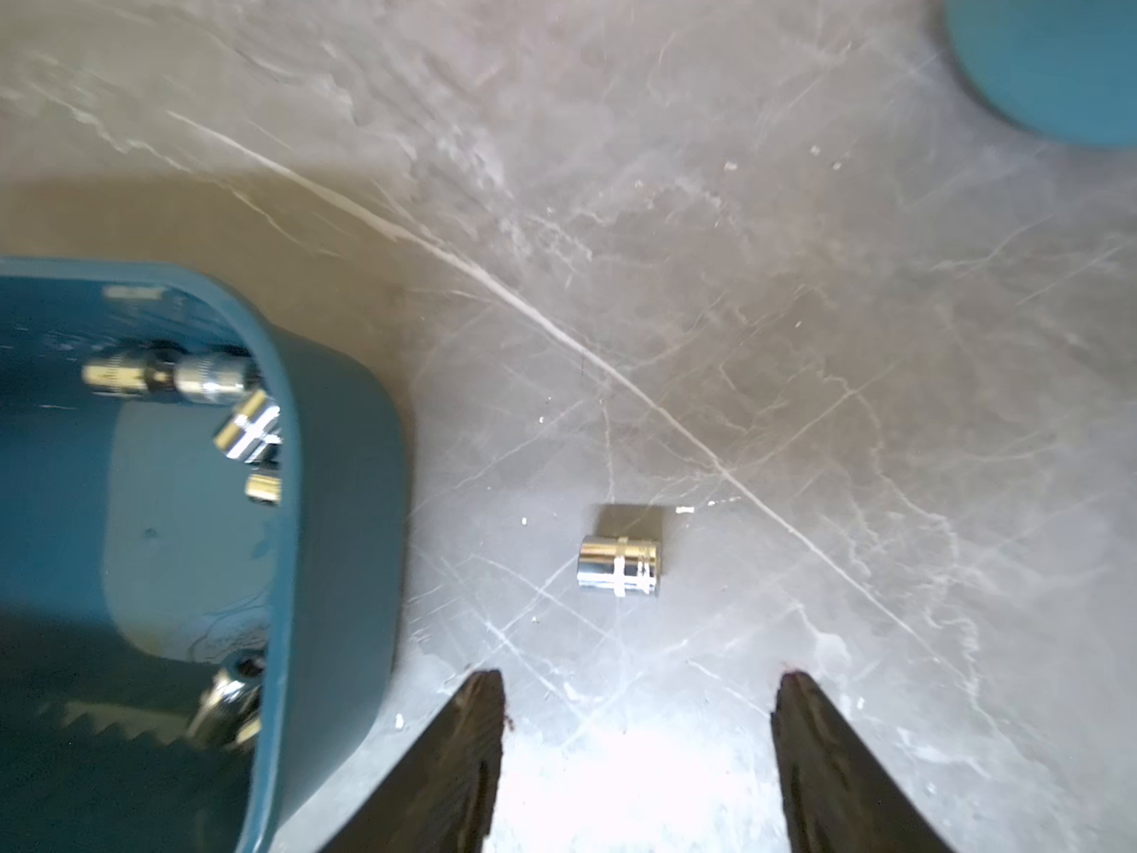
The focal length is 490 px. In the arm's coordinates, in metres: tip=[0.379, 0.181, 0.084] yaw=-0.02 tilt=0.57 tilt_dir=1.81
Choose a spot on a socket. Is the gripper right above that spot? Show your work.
Socket: pixel (619, 565)
Going straight down, the gripper lands at: (662, 596)
Gap right in the picture ≈ -0.014 m
Gap up in the picture ≈ 0.011 m
Picture right, in the arm's axes = (cos(yaw), sin(yaw)) = (cos(-0.02), sin(-0.02)) = (1.000, -0.020)
Picture up, in the arm's axes = (-sin(yaw), cos(yaw)) = (0.020, 1.000)
Move = gap right · picture right + gap up · picture up = -0.014 · (1.000, -0.020) + 0.011 · (0.020, 1.000) = (-0.014, 0.011) m
Goal = tip + move = (0.379, 0.181) + (-0.014, 0.011) = (0.365, 0.192) m
Distance to move = √((-0.014)² + 0.011²) = 0.018 m
Lined up (within 0.02 m)? 0.018 < 0.02, so yes
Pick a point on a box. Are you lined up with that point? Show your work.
Box: pixel (342, 473)
Going straight down, the gripper lands at: (662, 596)
Gap right in the picture ≈ -0.086 m
Gap up in the picture ≈ 0.039 m
Picture right, in the arm's axes = (cos(yaw), sin(yaw)) = (cos(-0.02), sin(-0.02)) = (1.000, -0.020)
Picture up, in the arm's axes = (-sin(yaw), cos(yaw)) = (0.020, 1.000)
Move = gap right · picture right + gap up · picture up = -0.086 · (1.000, -0.020) + 0.039 · (0.020, 1.000) = (-0.085, 0.041) m
Goal = tip + move = (0.379, 0.181) + (-0.085, 0.041) = (0.294, 0.222) m
Distance to move = √((-0.085)² + 0.041²) = 0.094 m
Lined up (within 0.02 m)? 0.094 ≥ 0.02, so no
